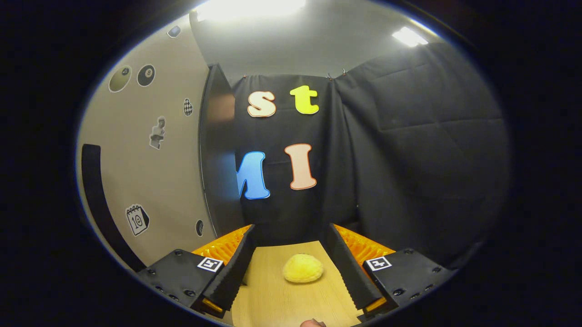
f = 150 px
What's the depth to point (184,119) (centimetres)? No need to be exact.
22
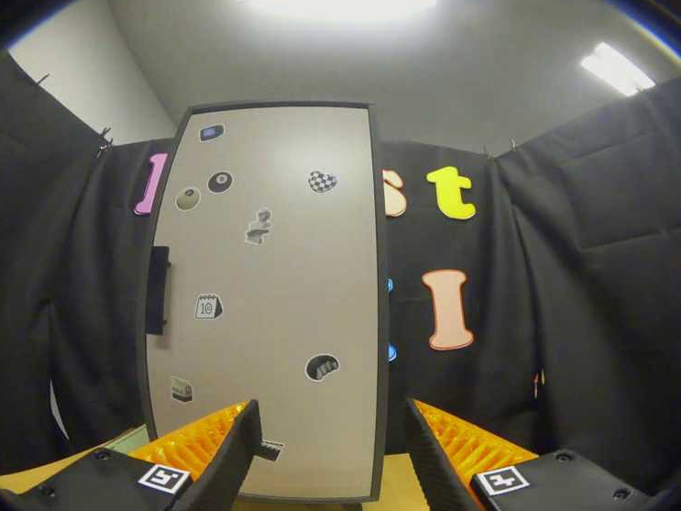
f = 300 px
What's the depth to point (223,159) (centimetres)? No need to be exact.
46
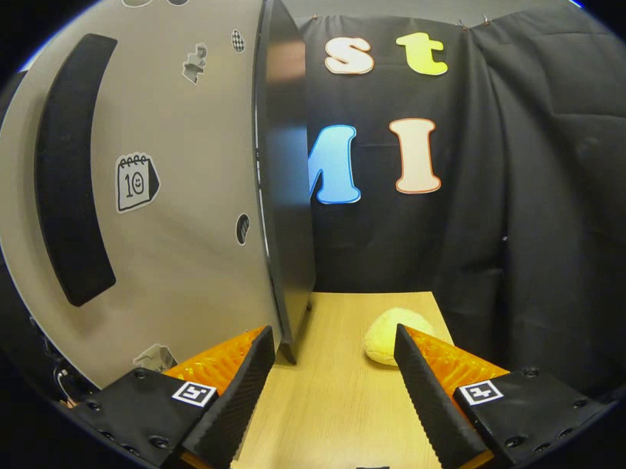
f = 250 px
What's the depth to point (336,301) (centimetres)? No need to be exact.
79
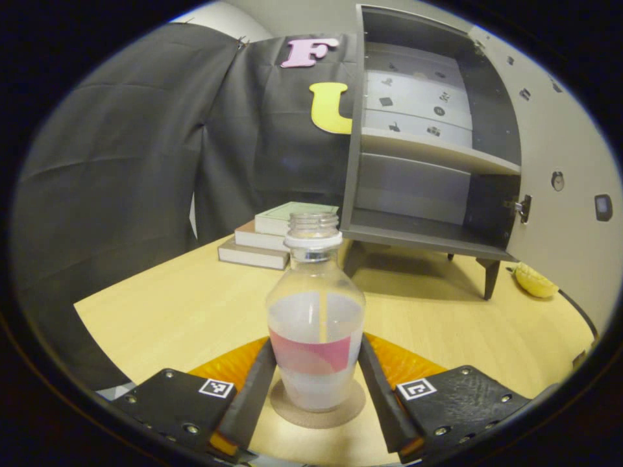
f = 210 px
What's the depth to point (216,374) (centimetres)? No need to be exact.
7
